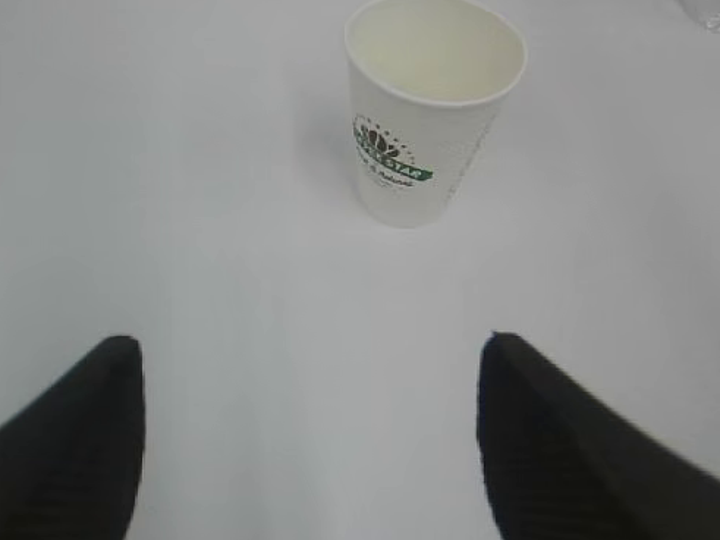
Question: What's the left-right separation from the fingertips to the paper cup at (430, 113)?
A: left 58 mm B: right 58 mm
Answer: B: right 58 mm

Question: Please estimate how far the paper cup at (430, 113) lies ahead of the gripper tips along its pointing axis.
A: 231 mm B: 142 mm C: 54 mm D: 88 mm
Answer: A: 231 mm

